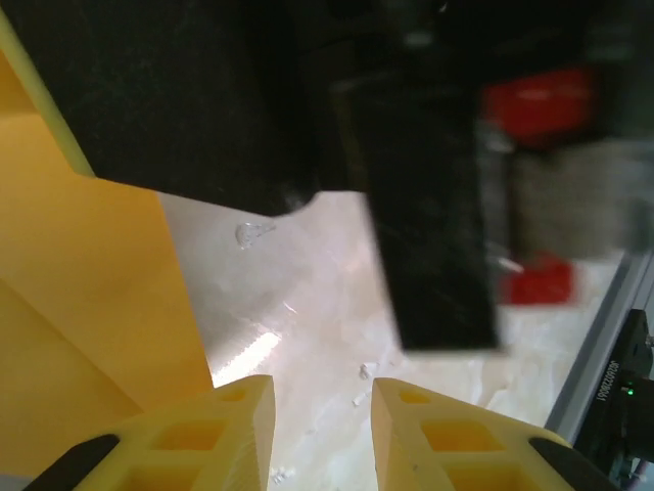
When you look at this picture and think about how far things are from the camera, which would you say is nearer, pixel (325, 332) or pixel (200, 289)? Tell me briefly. Closer: pixel (200, 289)
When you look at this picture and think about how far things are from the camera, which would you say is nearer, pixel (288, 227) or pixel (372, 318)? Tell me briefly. Closer: pixel (288, 227)
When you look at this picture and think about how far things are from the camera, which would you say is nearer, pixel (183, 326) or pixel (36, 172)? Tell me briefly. Closer: pixel (36, 172)
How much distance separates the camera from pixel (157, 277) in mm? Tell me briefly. Depth: 104 millimetres.
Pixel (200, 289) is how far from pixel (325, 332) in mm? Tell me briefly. It comes to 49 millimetres.
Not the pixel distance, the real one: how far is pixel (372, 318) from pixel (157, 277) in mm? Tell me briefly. About 83 millimetres.
